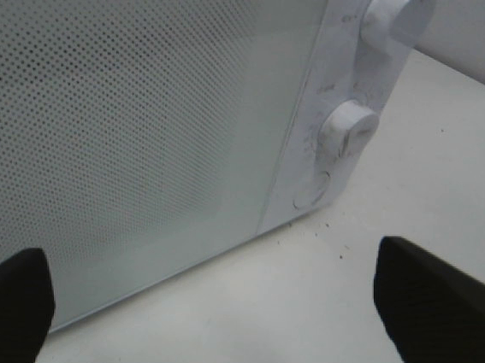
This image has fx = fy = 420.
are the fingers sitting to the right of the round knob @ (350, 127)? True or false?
False
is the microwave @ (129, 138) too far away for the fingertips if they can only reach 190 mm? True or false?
False
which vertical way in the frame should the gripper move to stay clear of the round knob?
down
